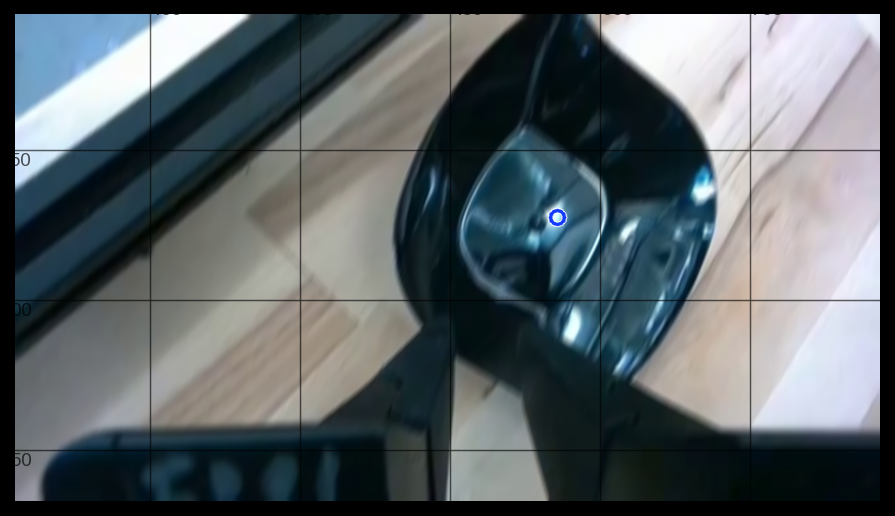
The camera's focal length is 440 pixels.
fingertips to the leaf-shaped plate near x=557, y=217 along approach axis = 2.7 cm.
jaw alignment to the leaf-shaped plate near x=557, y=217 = 2.0 cm right, 2.4 cm up.
